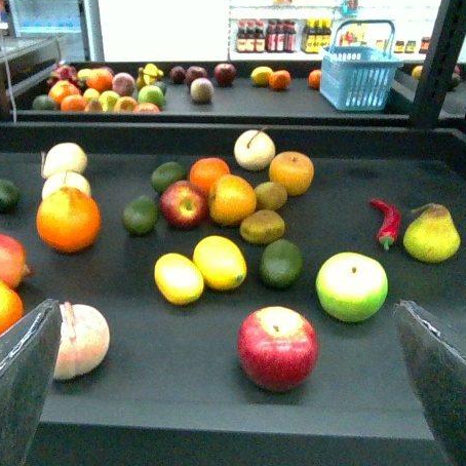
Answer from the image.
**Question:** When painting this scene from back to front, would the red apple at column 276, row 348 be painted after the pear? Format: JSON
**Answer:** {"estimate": "yes"}

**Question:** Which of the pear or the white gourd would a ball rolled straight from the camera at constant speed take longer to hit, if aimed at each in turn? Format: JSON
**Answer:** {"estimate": "the pear"}

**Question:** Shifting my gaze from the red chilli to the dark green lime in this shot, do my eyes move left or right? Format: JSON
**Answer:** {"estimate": "left"}

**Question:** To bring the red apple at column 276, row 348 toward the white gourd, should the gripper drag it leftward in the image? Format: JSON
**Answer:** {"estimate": "yes"}

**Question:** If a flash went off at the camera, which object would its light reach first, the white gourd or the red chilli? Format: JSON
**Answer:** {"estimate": "the white gourd"}

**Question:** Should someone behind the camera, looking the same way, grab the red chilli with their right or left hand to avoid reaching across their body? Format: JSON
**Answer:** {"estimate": "right"}

